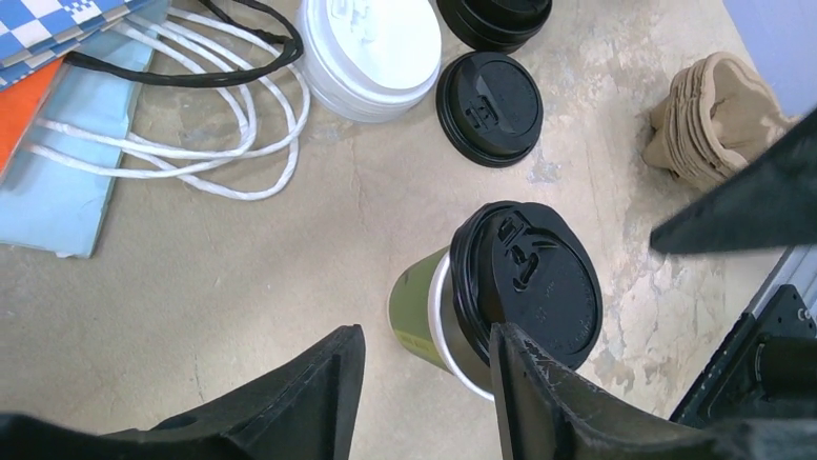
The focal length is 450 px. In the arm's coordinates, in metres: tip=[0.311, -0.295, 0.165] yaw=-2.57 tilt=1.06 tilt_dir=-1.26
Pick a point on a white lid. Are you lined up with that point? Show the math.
White lid: at (385, 31)
Spot straight below the gripper: (336, 334)
Error right in the picture ≈ 0.009 m
Error up in the picture ≈ 0.180 m
Picture right, in the arm's axes = (cos(yaw), sin(yaw)) = (cos(-2.57), sin(-2.57)) = (-0.841, -0.541)
Picture up, in the arm's axes = (-sin(yaw), cos(yaw)) = (0.541, -0.841)
Move = error right × picture right + error up × picture up = 0.009 × (-0.841, -0.541) + 0.180 × (0.541, -0.841) = (0.090, -0.156) m
Target = tip + move = (0.311, -0.295) + (0.090, -0.156) = (0.401, -0.451) m
Distance to move = √(0.090² + (-0.156)²) = 0.180 m
Lined up (within 0.02 m)? 0.180 ≥ 0.02, so no
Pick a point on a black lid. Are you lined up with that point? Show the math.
Black lid: at (490, 113)
Spot straight below the gripper: (336, 334)
Error right in the picture ≈ 0.101 m
Error up in the picture ≈ 0.163 m
Picture right, in the arm's axes = (cos(yaw), sin(yaw)) = (cos(-2.57), sin(-2.57)) = (-0.841, -0.541)
Picture up, in the arm's axes = (-sin(yaw), cos(yaw)) = (0.541, -0.841)
Move = error right × picture right + error up × picture up = 0.101 × (-0.841, -0.541) + 0.163 × (0.541, -0.841) = (0.003, -0.192) m
Target = tip + move = (0.311, -0.295) + (0.003, -0.192) = (0.314, -0.487) m
Distance to move = √(0.003² + (-0.192)²) = 0.192 m
Lined up (within 0.02 m)? 0.192 ≥ 0.02, so no
